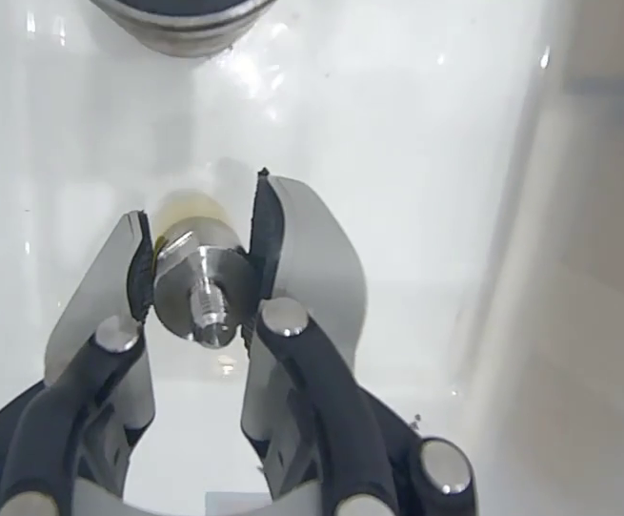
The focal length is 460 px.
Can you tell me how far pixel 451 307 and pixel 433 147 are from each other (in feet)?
0.207

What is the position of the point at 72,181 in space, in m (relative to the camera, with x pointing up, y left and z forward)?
(0.025, 0.079, 0.137)

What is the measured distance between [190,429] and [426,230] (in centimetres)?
12.1

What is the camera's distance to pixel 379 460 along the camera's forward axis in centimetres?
7.2

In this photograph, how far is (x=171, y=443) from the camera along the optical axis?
0.185m

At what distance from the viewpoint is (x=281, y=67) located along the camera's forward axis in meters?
0.140

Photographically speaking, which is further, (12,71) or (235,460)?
(235,460)

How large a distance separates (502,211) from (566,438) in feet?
0.247

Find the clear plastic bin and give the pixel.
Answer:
(578, 300)

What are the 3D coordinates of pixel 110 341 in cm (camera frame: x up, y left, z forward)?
(-1.6, 3.8, 8.2)

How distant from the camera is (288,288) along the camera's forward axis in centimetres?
10.5

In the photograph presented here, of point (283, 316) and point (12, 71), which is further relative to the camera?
point (12, 71)

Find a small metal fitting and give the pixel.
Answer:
[195, 285]

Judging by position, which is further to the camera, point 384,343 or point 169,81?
point 384,343

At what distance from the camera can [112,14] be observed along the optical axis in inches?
2.71

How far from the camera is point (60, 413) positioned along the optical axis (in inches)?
2.70

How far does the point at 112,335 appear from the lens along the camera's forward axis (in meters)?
0.083

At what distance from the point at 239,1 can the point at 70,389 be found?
0.071m

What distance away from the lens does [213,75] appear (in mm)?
136
